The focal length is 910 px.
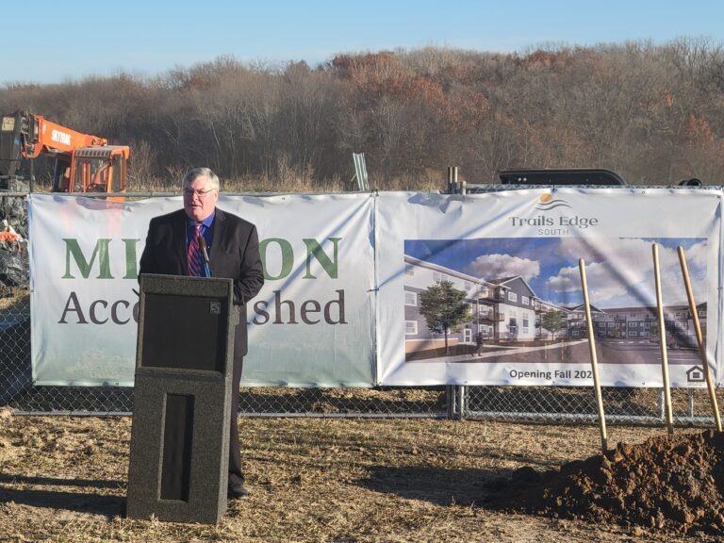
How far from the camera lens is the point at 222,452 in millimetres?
5379

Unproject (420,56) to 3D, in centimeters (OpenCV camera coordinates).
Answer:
(446, -1630, 6919)

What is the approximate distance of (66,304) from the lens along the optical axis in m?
8.14

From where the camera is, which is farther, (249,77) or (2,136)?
(249,77)

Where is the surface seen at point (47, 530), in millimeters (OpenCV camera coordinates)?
(-1824, 1501, 5305)

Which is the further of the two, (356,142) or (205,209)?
(356,142)

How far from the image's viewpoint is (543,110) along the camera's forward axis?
5516 cm

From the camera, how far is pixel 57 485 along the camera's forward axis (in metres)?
6.25

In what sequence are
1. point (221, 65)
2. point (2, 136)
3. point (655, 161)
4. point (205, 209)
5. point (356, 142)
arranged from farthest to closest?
point (221, 65) > point (356, 142) > point (655, 161) > point (2, 136) > point (205, 209)

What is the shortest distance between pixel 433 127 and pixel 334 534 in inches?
1995

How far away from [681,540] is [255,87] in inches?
2353

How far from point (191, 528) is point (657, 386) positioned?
173 inches

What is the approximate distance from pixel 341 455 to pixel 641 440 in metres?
2.54

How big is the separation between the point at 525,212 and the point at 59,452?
4.29 meters

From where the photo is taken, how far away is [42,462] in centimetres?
683

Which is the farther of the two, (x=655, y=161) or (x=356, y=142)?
(x=356, y=142)

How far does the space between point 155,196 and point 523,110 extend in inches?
1955

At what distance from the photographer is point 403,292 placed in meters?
7.99

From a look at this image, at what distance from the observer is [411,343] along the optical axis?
8000 millimetres

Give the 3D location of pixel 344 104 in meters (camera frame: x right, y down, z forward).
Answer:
(-1.13, -10.81, 59.09)

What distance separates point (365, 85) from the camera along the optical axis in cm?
6072

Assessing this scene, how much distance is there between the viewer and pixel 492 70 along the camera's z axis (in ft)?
210

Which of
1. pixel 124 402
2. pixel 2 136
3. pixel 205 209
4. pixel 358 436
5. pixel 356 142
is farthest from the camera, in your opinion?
pixel 356 142
